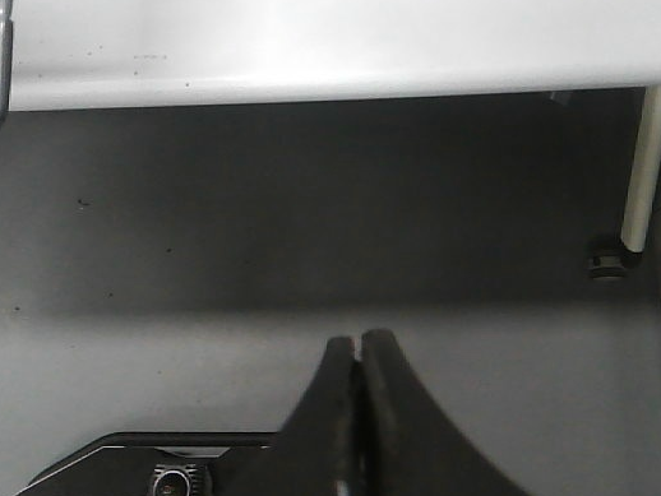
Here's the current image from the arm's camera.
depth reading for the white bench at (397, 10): 38cm
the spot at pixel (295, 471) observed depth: 7cm
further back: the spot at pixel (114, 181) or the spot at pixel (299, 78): the spot at pixel (114, 181)
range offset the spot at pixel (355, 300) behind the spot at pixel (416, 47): 70cm
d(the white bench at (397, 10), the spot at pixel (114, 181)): 87cm
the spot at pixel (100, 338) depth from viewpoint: 108cm
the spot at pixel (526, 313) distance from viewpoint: 106cm
